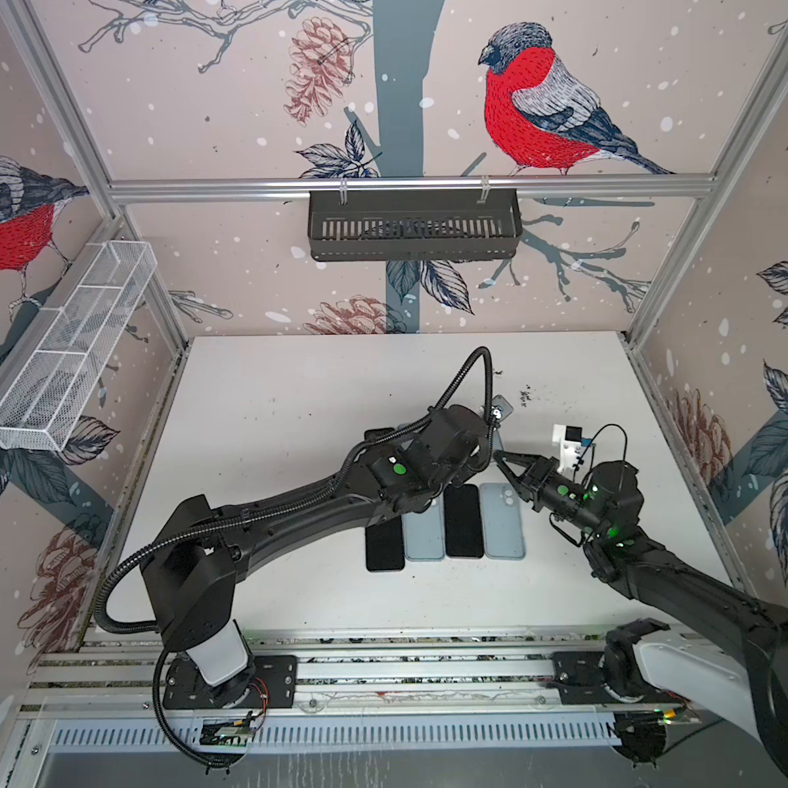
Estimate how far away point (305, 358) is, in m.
1.234
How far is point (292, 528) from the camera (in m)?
0.477
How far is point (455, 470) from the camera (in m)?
0.640
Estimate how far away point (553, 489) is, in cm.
73.4
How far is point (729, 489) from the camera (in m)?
0.946
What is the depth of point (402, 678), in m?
0.761
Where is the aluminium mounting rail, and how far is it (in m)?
(433, 664), 0.773 m
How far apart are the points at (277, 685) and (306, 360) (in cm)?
71.8
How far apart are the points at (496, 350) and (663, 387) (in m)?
0.415
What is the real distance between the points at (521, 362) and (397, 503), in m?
0.749
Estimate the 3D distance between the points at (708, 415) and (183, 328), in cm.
126.1
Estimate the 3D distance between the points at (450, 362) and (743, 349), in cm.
60.1
